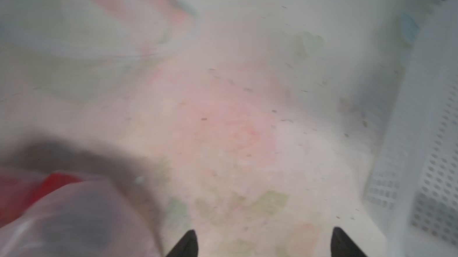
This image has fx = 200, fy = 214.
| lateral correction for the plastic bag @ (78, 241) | left |
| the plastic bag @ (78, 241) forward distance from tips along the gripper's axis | 45 mm |
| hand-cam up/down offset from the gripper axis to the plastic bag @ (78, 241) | down: 72 mm |
